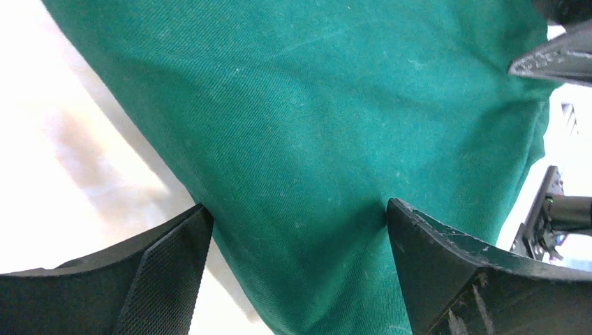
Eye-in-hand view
[request] What forward advance puts the fingertips level with the green cloth at pixel (319,107)? Give it in inches. Round it. Just the number.
[reply] 1
[request] So if I just push forward from here, do I pass within 0.77 in of the green cloth at pixel (319,107)? Reply YES or NO.
[reply] NO
